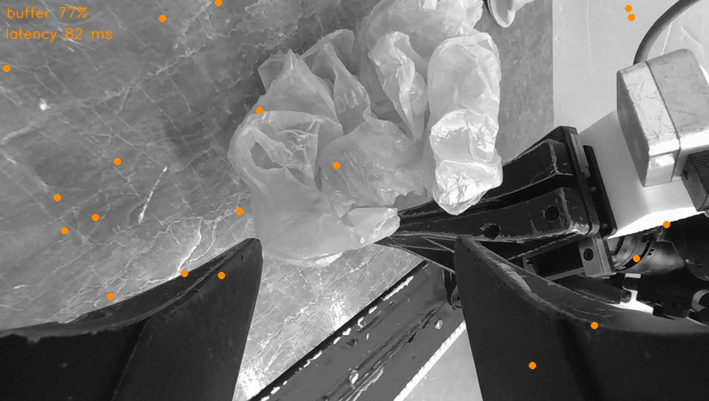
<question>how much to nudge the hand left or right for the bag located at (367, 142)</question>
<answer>It's 0.6 cm to the right.</answer>
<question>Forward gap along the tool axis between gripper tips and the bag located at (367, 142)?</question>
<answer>The bag located at (367, 142): 4.8 cm.</answer>
